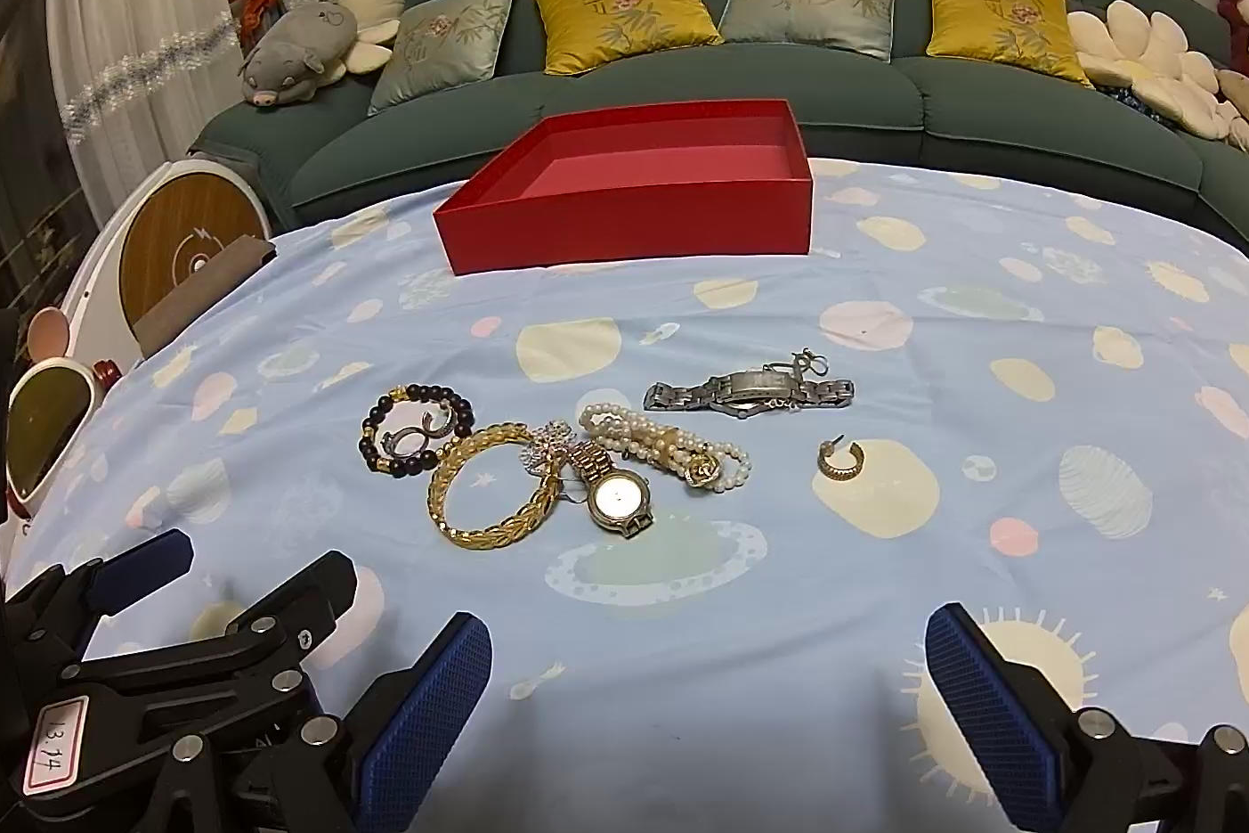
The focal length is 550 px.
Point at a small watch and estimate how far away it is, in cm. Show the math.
Location: (616, 495)
Opposite edges: (587, 496), (640, 476)
Size in the image = sqrt((640 - 587)**2 + (496 - 476)**2) = 57 px
True size ~ 2.1 cm
Distance = focal length * true size / size in the image = 550 * 2.1 / 57 = 20.3 cm
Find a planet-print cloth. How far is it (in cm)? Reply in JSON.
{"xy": [710, 796], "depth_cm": 12.7}
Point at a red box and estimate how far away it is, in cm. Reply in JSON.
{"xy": [616, 193], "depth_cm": 28.5}
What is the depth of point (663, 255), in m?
0.32
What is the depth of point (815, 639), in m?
0.16
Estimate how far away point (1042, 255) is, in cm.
30.8
